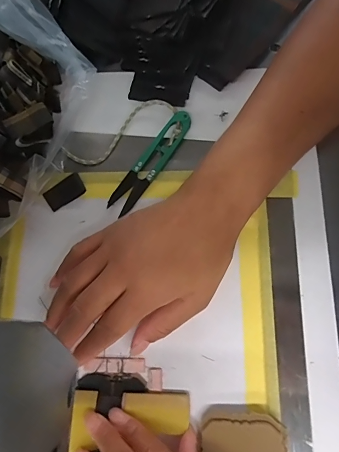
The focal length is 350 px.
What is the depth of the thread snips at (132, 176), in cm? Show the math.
Endpoints: (184, 111), (108, 208)
True size ≈ 10.7 cm
Size in pixels = √((184 − 108)² + (208 − 111)²) = 123 px
Distance = focal length × true size ÷ size in pixels = 350 × 10.7 ÷ 123 = 30.4 cm
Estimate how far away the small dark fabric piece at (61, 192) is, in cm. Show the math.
Endpoints: (47, 203), (82, 180)
True size ≈ 3.6 cm
Size in pixels = √((82 − 47)² + (203 − 180)²) = 42 px
Distance = focal length × true size ÷ size in pixels = 350 × 3.6 ÷ 42 = 30.0 cm
